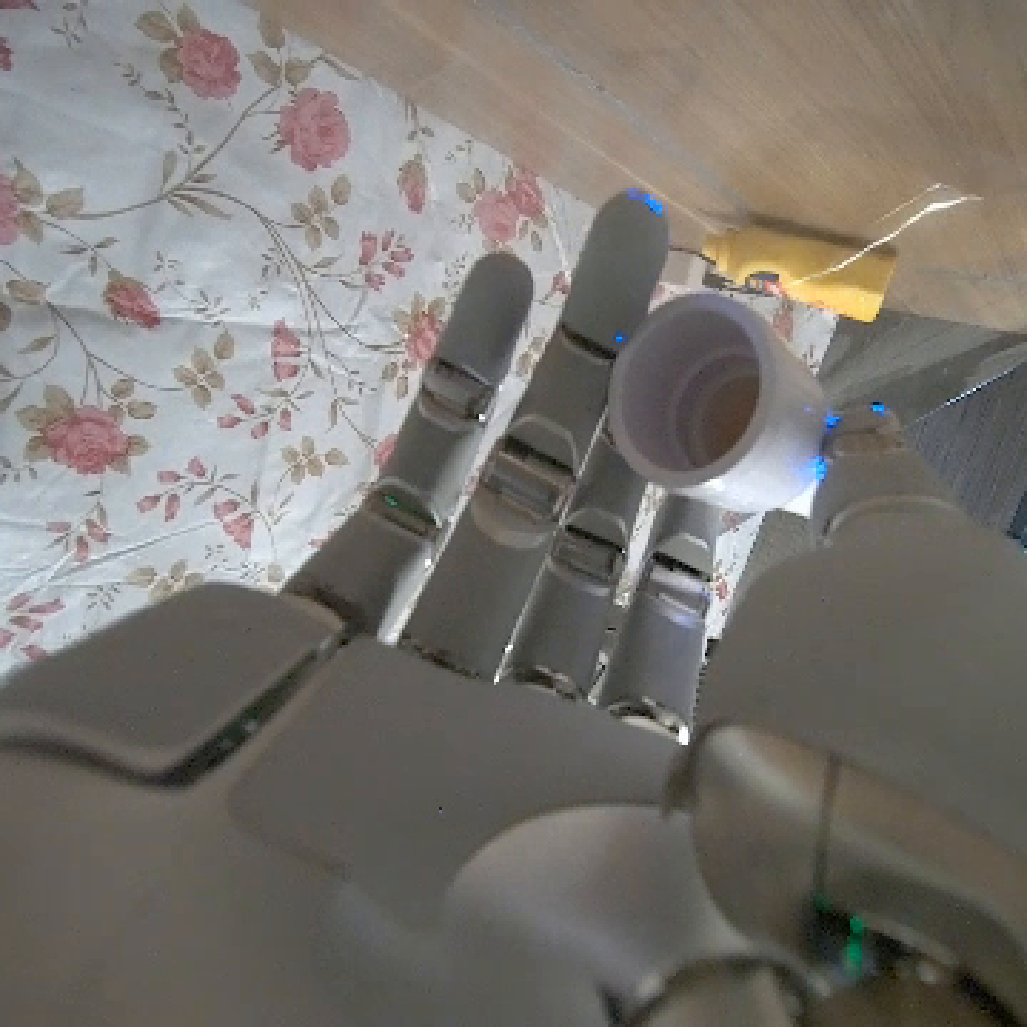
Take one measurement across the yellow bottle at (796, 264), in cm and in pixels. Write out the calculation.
Physical size ≈ 18.5 cm
Opposite edges: (707, 242), (887, 287)
Size in the image = √((887 − 707)² + (287 − 242)²) = 186 px
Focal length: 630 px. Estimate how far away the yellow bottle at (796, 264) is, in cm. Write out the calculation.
Distance = focal length × physical size / size in the image = 630 × 18.5 / 186 = 62.7 cm
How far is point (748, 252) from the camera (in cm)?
64.9
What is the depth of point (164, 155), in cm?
52.8
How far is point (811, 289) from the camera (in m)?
0.631
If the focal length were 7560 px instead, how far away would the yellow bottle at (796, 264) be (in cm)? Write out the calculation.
Distance = focal length × physical size / size in the image = 7560 × 18.5 / 186 = 751.9 cm
